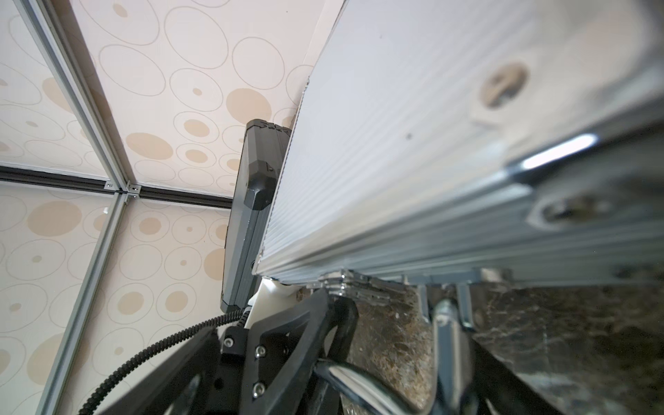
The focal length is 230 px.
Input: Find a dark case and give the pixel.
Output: x=251, y=215
